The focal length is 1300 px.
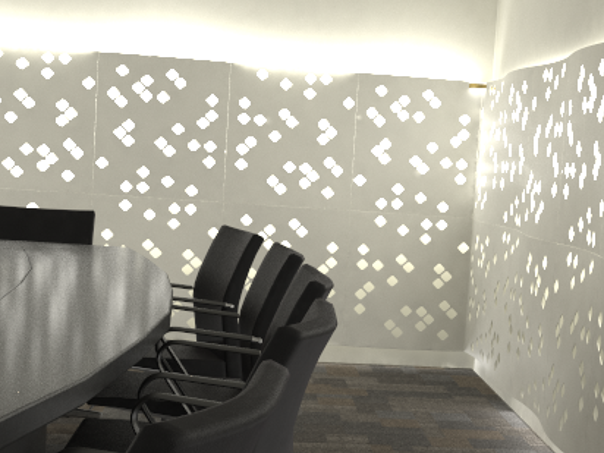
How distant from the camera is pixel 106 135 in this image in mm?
6173

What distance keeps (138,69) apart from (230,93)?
43 centimetres

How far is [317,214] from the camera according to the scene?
621 cm

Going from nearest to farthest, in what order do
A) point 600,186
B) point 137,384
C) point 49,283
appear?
1. point 49,283
2. point 137,384
3. point 600,186

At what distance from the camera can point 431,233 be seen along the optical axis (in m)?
6.26

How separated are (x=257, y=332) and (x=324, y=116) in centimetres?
308

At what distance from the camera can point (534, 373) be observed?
473 centimetres

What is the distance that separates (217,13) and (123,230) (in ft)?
3.66

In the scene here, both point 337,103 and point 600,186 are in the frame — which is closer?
point 600,186

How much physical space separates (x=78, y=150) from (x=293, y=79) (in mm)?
1065

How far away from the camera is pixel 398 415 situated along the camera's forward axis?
5.13 metres

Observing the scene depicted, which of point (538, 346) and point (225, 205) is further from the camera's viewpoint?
point (225, 205)

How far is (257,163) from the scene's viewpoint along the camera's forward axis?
6193mm

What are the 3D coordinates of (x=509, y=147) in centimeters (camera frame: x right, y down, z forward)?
(87, -33, 543)

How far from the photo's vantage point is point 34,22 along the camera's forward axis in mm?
6274

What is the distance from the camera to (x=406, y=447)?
4544mm

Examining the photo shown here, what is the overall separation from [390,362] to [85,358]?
4416mm

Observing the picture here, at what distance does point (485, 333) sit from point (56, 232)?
201 cm

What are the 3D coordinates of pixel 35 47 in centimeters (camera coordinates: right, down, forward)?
(-120, -81, 617)

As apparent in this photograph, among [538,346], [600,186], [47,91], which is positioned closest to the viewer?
[600,186]

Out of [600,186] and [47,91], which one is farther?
[47,91]

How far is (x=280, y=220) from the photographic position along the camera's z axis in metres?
6.20

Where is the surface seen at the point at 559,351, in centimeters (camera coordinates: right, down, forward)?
(86, 42, 431)
